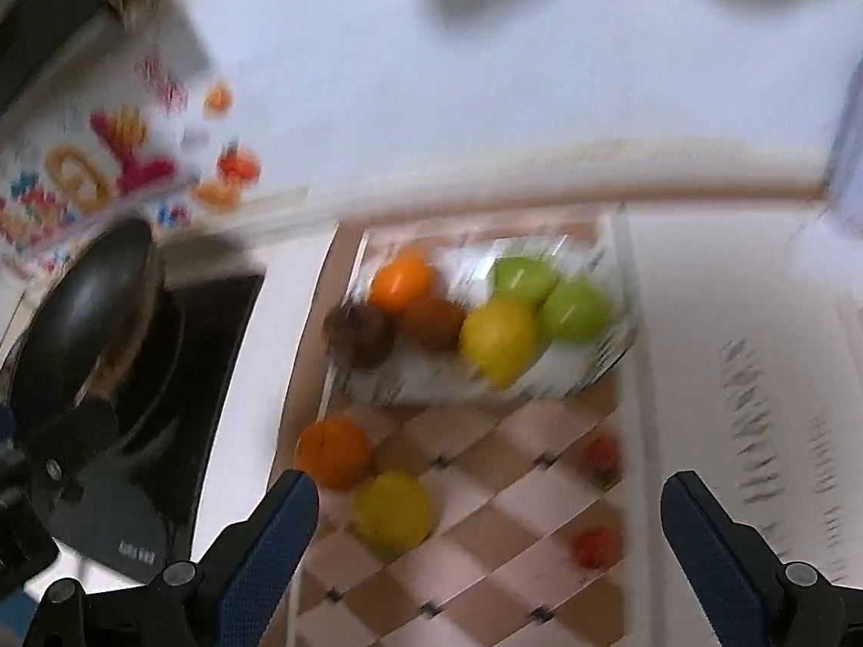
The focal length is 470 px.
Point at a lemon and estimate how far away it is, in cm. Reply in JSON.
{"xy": [391, 511], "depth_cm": 31.6}
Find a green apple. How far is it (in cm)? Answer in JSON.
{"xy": [577, 308], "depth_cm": 36.3}
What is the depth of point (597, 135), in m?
0.455
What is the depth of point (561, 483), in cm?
35.0
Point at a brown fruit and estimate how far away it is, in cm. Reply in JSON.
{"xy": [357, 328], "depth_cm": 37.9}
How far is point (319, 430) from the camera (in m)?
0.363
